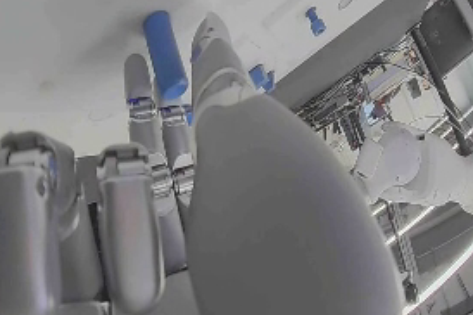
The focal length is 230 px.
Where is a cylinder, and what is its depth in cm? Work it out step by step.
Location: (171, 82)
Opposite edges: (153, 14), (177, 99)
Apparent span = sqrt((177 - 153)^2 + (99 - 14)^2) = 88 px
Real span: about 4.3 cm
Depth = focal length * real span / apparent span = 230 * 4.3 / 88 = 11.2 cm
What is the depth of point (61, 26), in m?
0.101
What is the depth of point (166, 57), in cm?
11.6
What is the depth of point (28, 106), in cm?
12.7
